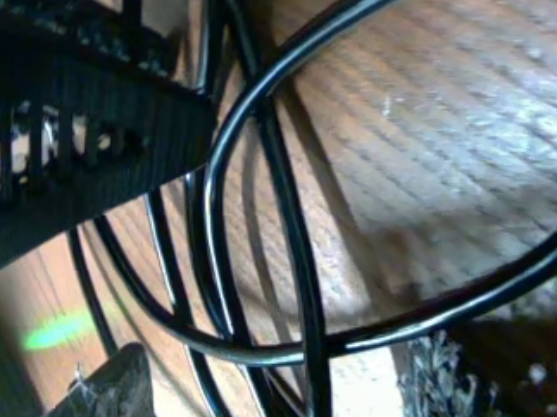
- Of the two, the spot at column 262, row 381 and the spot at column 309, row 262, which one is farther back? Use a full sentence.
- Of the spot at column 262, row 381 and the spot at column 309, row 262, the one with the larger depth is the spot at column 262, row 381.
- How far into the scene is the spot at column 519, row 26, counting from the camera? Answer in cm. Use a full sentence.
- The camera sees the spot at column 519, row 26 at a depth of 7.0 cm.
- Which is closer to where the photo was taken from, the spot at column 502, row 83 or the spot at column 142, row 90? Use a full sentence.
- Measured from the camera, the closer of the spot at column 502, row 83 and the spot at column 142, row 90 is the spot at column 502, row 83.
